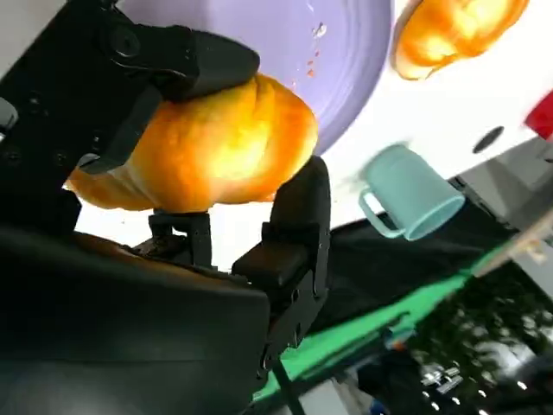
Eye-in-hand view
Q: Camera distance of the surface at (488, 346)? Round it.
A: approx. 3.4 meters
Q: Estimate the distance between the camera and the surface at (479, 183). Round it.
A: approx. 1.7 meters
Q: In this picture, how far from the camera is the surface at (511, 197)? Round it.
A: approx. 1.6 meters
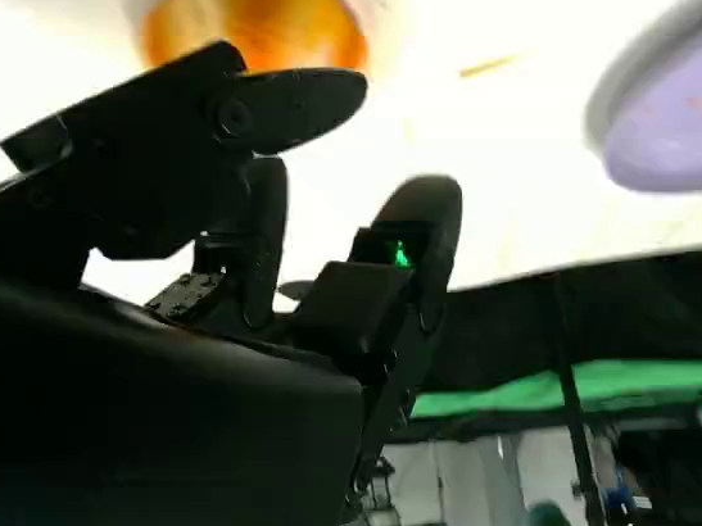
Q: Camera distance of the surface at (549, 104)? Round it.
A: approx. 0.3 meters
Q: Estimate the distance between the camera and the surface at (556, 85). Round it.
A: approx. 0.3 meters
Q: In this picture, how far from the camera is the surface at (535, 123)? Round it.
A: approx. 0.3 meters
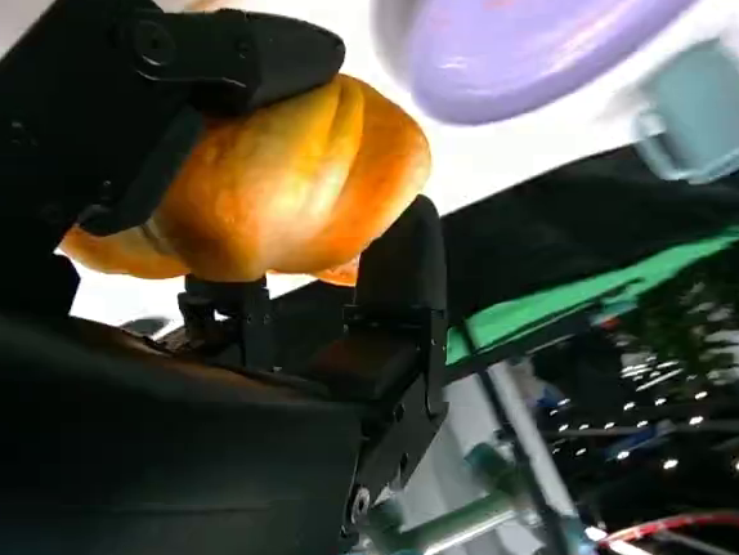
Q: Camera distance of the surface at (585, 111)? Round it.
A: approx. 0.4 meters
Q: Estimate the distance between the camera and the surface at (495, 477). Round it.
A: approx. 1.2 meters
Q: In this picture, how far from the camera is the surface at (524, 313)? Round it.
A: approx. 0.9 meters
